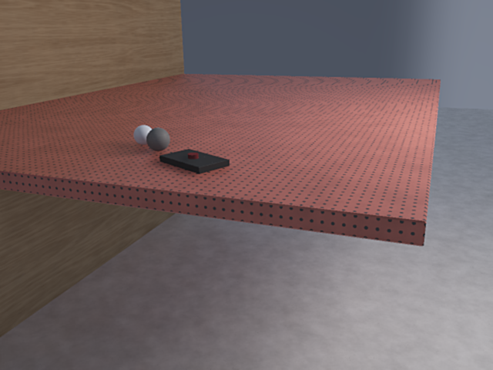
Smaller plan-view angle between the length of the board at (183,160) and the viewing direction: 44°
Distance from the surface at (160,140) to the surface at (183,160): 9.8 cm
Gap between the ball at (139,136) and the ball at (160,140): 2.1 cm
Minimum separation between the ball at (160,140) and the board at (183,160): 3.9 cm
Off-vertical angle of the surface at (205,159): 90°
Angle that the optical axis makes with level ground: 18°
